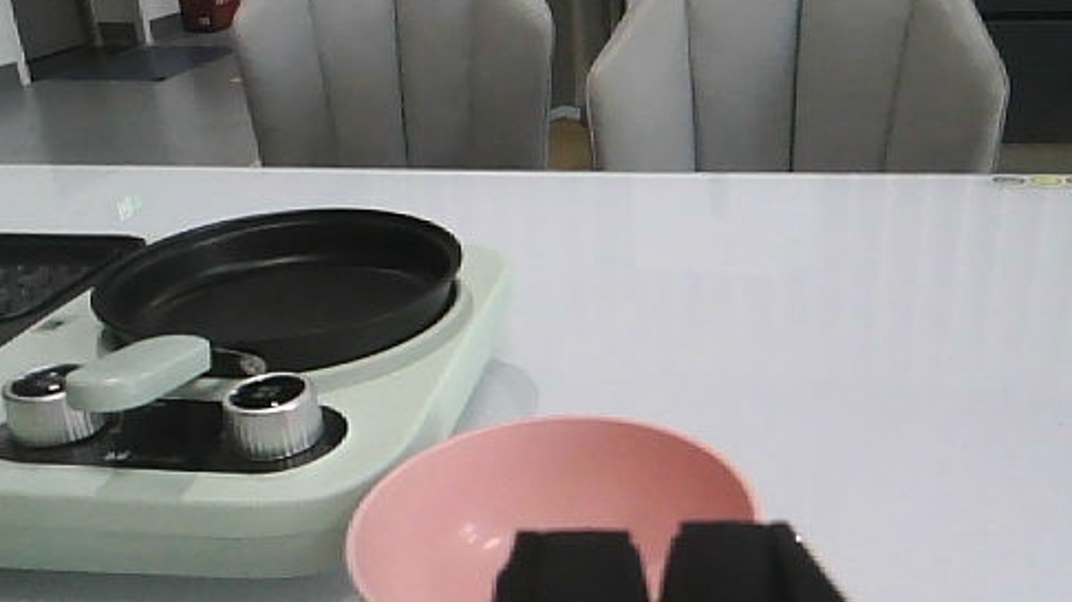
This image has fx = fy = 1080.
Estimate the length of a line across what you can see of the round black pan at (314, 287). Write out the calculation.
Actual span ~ 16.2 cm
Opposite edges: (95, 289), (453, 289)
Span in the image = 453 - 95 = 358 px
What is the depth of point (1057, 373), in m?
0.561
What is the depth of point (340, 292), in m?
0.541
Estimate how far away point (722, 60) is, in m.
1.319
